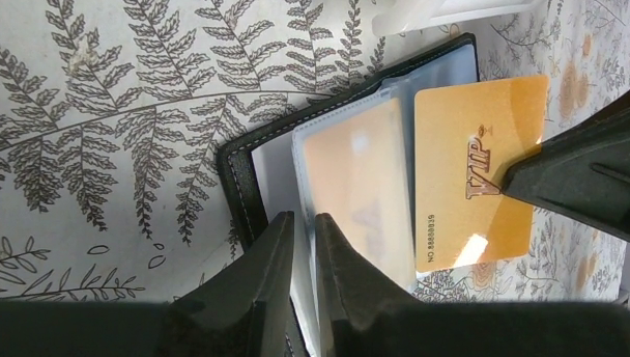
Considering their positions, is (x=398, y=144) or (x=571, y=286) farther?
(x=571, y=286)

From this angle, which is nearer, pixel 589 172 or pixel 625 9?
pixel 589 172

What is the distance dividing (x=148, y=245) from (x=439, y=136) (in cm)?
11.6

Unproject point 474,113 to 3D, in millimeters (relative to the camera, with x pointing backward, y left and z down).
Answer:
(-174, -62, -26)

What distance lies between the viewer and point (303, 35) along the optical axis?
0.494ft

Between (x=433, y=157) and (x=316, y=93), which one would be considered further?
(x=433, y=157)

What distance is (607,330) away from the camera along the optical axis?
0.107 ft

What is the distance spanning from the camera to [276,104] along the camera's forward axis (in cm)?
14.7

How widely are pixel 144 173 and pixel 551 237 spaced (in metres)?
0.366

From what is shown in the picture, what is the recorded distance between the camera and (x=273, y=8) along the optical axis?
0.459ft

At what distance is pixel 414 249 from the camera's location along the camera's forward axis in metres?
0.201

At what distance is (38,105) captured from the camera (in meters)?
0.098

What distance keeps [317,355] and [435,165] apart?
0.287ft

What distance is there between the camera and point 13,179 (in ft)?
0.319

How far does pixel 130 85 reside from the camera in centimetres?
11.2

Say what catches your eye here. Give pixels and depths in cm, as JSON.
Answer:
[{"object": "orange-tan card", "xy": [356, 183], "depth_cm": 16.8}, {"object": "gold-orange credit card", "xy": [476, 170], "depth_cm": 18.5}]

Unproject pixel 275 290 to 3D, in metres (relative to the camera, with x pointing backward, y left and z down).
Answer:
(-0.091, 0.008, 0.023)

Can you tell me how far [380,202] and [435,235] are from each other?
3.6 cm
